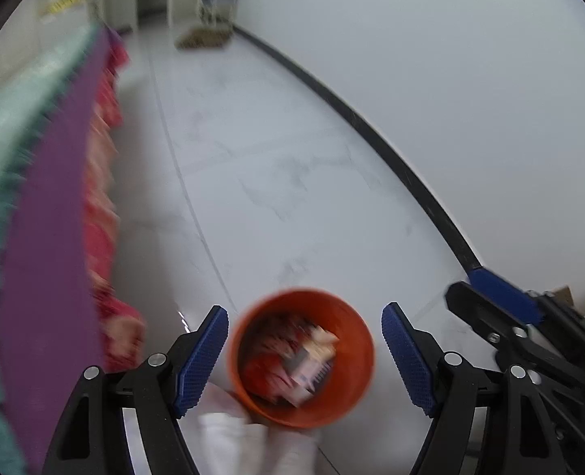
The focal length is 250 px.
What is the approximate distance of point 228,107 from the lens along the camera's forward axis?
99.8cm

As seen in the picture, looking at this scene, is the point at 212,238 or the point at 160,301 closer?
the point at 160,301

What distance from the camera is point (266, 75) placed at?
1207mm

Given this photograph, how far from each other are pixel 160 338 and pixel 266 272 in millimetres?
337

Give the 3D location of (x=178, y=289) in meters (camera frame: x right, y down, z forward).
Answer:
(-0.301, 0.132, 0.599)

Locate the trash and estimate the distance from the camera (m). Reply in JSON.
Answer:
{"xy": [292, 367], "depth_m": 0.483}

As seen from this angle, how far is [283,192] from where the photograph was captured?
0.804 m

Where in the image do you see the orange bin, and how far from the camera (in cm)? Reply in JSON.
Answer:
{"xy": [359, 375], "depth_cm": 39.1}

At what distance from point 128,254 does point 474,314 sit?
2.514ft

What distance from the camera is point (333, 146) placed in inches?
38.08

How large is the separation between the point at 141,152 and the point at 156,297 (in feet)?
1.906

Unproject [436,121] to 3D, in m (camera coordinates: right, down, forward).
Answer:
(0.500, -0.418, 0.706)

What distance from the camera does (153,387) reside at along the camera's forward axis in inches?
2.36

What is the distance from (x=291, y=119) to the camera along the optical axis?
1013 millimetres

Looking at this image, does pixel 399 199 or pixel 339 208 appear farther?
pixel 399 199

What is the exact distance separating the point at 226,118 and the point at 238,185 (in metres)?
0.392

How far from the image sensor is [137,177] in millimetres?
739

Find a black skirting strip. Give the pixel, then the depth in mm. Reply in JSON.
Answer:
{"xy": [385, 147], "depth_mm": 949}

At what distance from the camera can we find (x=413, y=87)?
28.11 inches

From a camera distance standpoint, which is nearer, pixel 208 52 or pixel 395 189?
pixel 395 189
